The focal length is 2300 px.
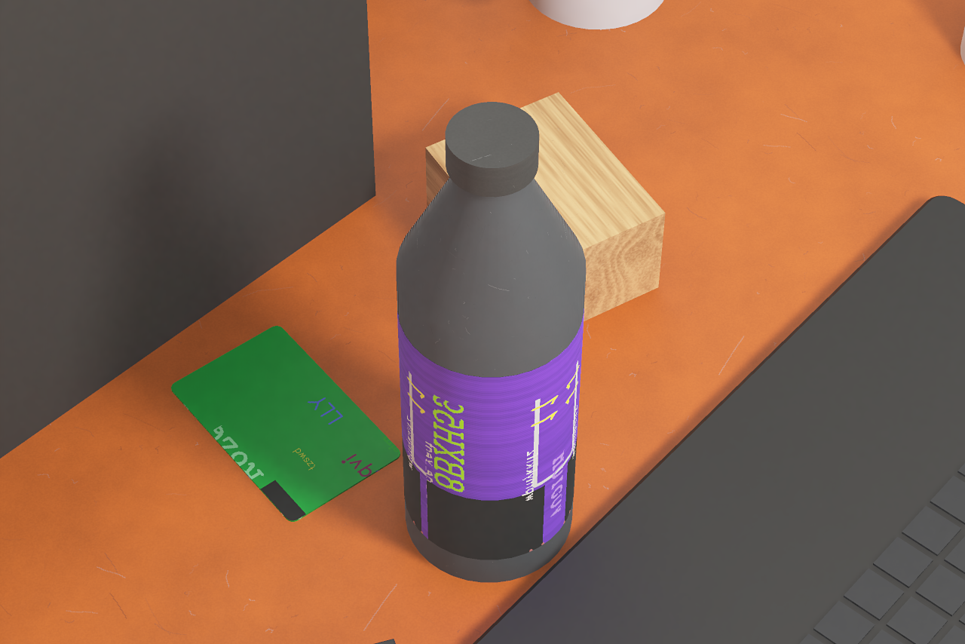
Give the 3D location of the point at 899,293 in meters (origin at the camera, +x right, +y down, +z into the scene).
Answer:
(0.171, -0.012, 0.944)

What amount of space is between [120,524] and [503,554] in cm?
15.0

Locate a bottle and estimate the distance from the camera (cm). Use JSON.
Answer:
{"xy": [490, 357], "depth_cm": 76.4}

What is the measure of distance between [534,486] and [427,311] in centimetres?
9.8

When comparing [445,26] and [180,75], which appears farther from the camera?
[445,26]

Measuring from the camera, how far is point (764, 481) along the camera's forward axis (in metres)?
0.881

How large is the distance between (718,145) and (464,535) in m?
0.258

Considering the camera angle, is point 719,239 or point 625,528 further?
point 719,239

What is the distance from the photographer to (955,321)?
0.934 metres

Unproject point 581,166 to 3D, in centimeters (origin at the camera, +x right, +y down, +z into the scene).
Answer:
(4.1, -6.4, 94.4)

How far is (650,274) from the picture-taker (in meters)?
0.951

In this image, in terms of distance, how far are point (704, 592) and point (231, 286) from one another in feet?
0.796

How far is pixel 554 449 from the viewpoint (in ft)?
2.683

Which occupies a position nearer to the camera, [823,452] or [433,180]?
[823,452]

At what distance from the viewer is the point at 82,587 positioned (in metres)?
0.863

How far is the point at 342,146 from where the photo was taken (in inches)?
37.62

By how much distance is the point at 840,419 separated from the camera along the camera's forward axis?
2.955 feet

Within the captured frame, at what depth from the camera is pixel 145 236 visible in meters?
0.890
